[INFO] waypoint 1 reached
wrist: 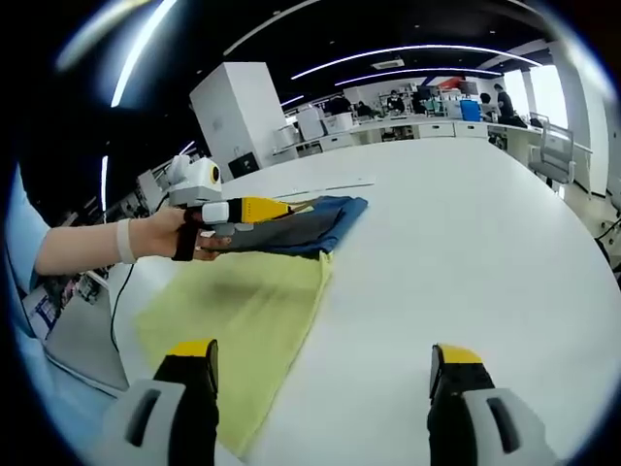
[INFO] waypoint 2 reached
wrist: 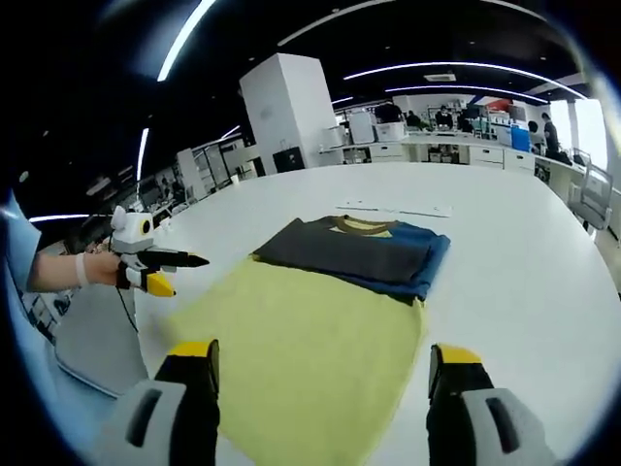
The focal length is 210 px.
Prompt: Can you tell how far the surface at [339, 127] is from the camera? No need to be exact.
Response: 7 feet

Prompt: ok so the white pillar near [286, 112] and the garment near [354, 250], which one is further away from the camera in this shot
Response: the white pillar

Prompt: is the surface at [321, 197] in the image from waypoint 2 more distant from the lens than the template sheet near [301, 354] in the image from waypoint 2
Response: yes

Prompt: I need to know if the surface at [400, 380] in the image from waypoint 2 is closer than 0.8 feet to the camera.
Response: yes

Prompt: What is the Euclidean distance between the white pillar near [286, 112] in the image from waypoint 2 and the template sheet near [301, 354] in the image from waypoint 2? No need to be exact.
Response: 10 feet

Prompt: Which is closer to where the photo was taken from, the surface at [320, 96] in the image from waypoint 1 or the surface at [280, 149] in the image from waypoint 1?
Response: the surface at [280, 149] in the image from waypoint 1

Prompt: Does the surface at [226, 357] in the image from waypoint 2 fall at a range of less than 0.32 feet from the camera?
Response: no

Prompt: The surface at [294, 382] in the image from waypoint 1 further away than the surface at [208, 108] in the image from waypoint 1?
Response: no

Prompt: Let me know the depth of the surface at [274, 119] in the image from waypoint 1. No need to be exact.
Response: 9 feet

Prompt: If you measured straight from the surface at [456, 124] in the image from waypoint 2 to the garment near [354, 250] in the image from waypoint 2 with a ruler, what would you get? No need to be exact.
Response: 19 feet

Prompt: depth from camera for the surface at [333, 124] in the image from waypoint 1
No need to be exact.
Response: 7 feet

